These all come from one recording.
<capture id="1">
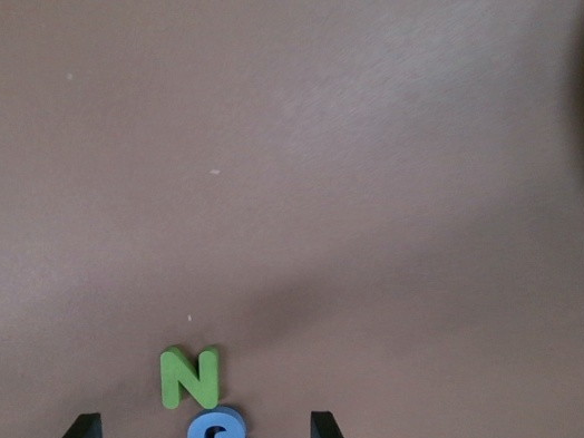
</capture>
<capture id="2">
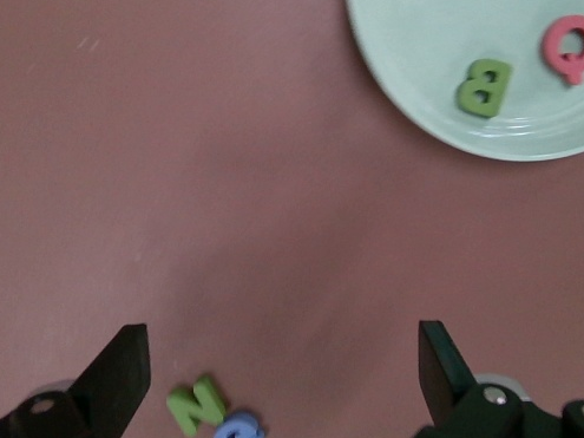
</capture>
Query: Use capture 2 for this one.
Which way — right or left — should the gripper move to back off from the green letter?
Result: left
